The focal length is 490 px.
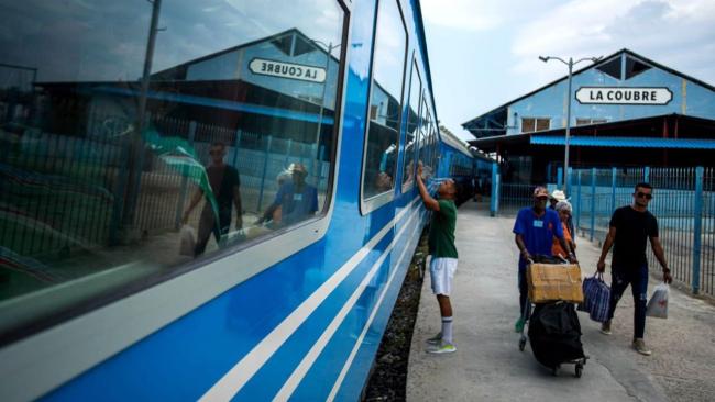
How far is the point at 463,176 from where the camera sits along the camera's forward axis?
963 inches

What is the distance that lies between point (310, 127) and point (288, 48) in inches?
13.3

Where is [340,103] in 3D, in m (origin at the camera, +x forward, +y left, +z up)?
(1.87, 0.06, 0.37)

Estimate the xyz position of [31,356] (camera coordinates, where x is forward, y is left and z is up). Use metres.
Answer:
(0.57, 0.38, -0.18)

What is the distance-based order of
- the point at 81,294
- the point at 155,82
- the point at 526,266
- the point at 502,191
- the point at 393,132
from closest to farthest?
the point at 81,294 < the point at 155,82 < the point at 393,132 < the point at 526,266 < the point at 502,191

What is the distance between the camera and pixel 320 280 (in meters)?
1.81

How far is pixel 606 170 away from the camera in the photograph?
15.7 metres

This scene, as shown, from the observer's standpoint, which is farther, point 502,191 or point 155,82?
point 502,191

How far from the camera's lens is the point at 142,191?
845 mm

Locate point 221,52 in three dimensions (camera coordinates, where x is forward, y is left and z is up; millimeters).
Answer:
(1006, 279, 306)

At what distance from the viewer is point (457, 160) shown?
68.1ft

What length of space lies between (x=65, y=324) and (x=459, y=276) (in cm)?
759

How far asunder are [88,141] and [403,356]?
175 inches

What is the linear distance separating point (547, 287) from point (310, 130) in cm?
314

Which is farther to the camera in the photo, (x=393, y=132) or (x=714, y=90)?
(x=714, y=90)

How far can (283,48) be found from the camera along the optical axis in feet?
4.19

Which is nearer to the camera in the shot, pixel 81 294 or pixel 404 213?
pixel 81 294

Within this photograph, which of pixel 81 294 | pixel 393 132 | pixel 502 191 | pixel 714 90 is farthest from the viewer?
pixel 714 90

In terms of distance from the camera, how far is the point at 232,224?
1.12 metres

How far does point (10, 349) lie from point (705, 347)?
5.99 meters

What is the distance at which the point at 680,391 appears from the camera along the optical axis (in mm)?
3902

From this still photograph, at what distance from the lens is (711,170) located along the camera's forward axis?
30.2 ft

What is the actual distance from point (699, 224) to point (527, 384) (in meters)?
5.11
